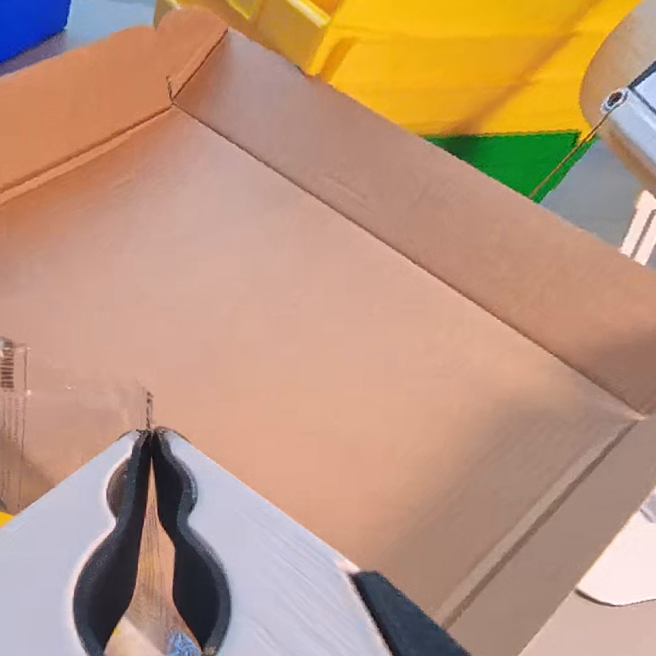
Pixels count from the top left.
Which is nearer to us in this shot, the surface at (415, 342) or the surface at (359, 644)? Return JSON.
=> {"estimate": "surface at (359, 644)"}
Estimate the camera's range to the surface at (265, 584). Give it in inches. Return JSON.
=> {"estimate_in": 3.5}
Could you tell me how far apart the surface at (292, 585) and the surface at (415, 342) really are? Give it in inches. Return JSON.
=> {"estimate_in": 10.6}
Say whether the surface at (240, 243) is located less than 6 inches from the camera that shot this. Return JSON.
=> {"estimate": false}
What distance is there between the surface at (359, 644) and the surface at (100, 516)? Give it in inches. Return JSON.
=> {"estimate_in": 1.7}
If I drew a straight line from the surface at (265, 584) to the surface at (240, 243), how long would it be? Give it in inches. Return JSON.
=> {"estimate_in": 11.9}
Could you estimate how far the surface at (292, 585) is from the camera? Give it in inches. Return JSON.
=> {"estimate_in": 3.5}
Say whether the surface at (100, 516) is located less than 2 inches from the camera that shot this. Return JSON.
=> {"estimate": false}
